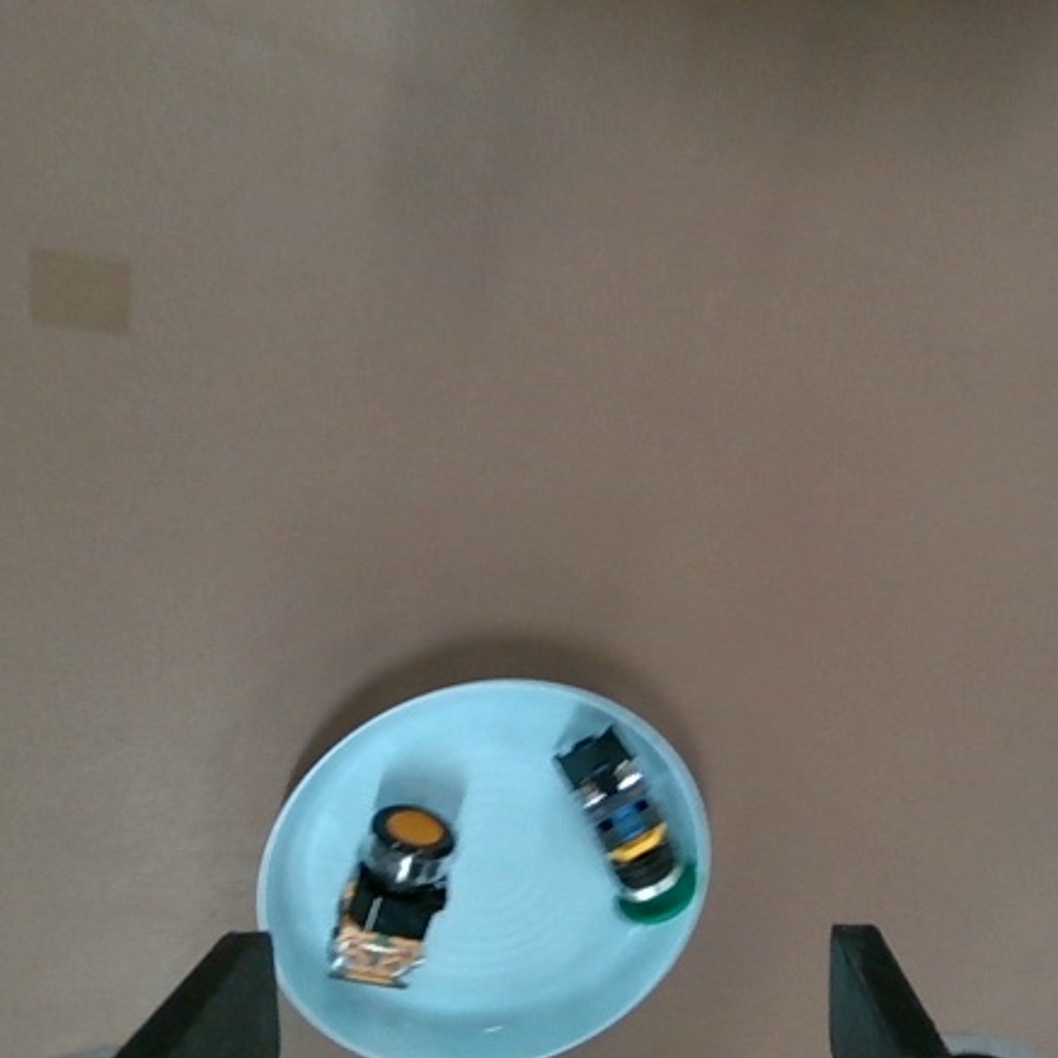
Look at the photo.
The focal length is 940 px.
Toward which side of the frame must the black switch at (630, 826) be moved to get to the orange switch at (391, 892)? Pick left or right.
a) left b) right
a
Looking at this image, is the black switch at (630, 826) too wide for a gripper whose fingers open to 1.6 inches?
a) No b) Yes
a
